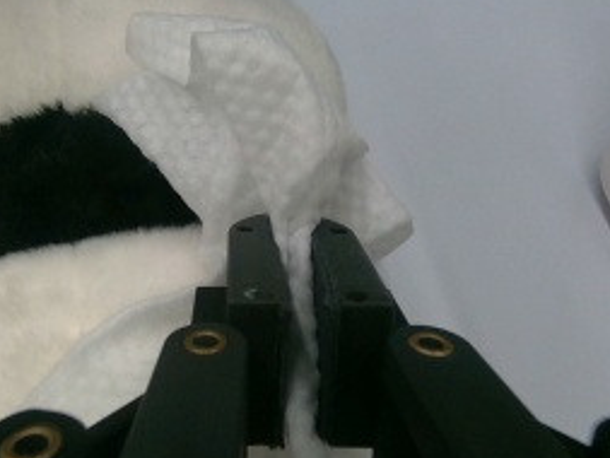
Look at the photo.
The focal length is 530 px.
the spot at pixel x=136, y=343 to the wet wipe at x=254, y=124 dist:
4.5 centimetres
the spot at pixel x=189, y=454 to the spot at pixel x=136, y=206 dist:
5.9 centimetres
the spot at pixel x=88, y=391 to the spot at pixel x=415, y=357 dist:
5.0 centimetres
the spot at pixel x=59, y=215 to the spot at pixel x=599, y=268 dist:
22.9 centimetres
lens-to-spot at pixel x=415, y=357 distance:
6.8 centimetres
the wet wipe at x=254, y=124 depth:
9.7 centimetres
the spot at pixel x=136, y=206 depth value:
9.8 centimetres
